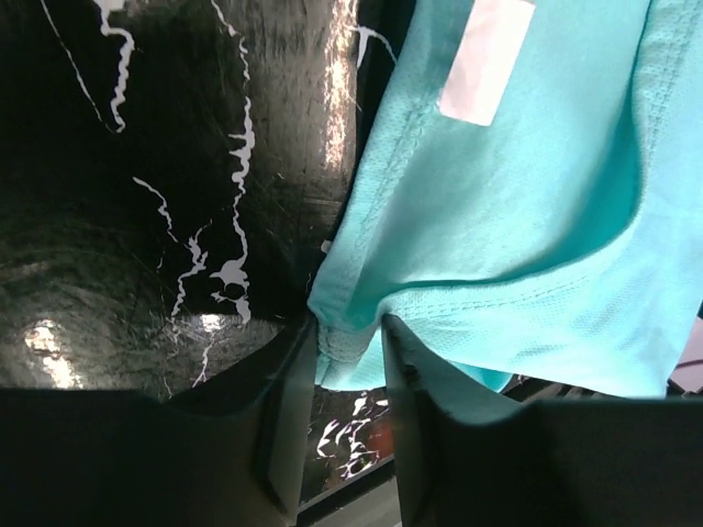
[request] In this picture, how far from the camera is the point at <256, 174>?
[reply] 10.6 cm.
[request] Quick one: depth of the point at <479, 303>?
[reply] 15.7 cm.
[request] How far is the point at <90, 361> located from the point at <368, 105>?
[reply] 10.0 cm.
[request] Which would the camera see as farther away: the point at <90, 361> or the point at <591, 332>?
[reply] The point at <591, 332>.
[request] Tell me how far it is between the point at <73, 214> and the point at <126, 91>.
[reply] 2.9 cm.
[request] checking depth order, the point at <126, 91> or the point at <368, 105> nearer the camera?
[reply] The point at <126, 91>.
